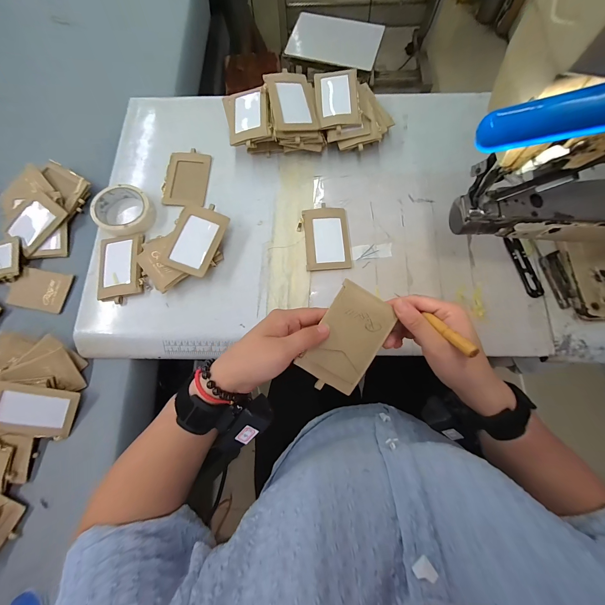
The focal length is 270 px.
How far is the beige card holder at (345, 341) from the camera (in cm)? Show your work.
Endpoints: (378, 297), (321, 386)
Actual size ≈ 11.5 cm
Size in the image = √((378 − 321)² + (386 − 297)²) = 106 px
Distance = focal length × actual size ÷ size in the image = 270 × 11.5 ÷ 106 = 29.3 cm
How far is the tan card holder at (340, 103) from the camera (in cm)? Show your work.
Endpoints: (335, 71), (340, 126)
Actual size ≈ 9.3 cm
Size in the image = √((340 − 335)² + (126 − 71)²) = 55 px
Distance = focal length × actual size ÷ size in the image = 270 × 9.3 ÷ 55 = 45.7 cm
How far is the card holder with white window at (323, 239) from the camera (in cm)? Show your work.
Endpoints: (322, 206), (330, 270)
Actual size ≈ 10.7 cm
Size in the image = √((330 − 322)² + (270 − 206)²) = 64 px
Distance = focal length × actual size ÷ size in the image = 270 × 10.7 ÷ 64 = 45.1 cm
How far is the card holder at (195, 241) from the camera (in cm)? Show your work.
Endpoints: (209, 208), (181, 271)
Actual size ≈ 10.8 cm
Size in the image = √((209 − 181)² + (271 − 208)²) = 69 px
Distance = focal length × actual size ÷ size in the image = 270 × 10.8 ÷ 69 = 42.3 cm
